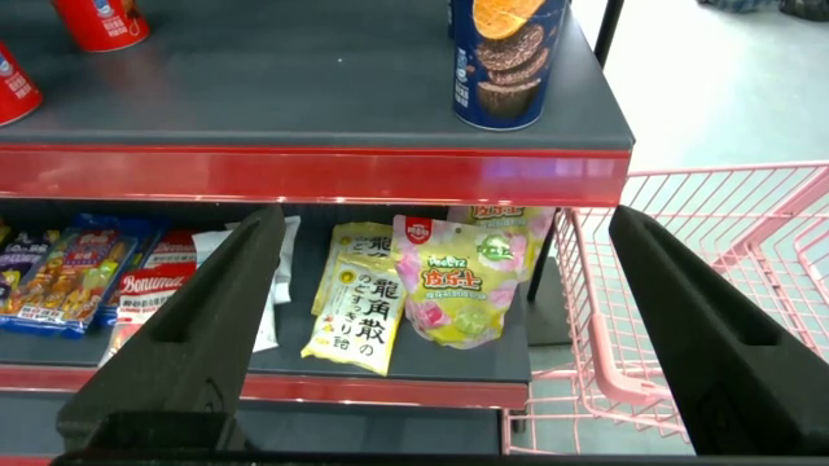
- Drawing a vertical divider line midway between the red can at [108, 26] and the navy can at [505, 30], which side of it is the red can at [108, 26] on, right or left?
- left
- For an observer opposite the camera and looking at it, does the red can at [108, 26] appear to the left of the navy can at [505, 30]?
- no
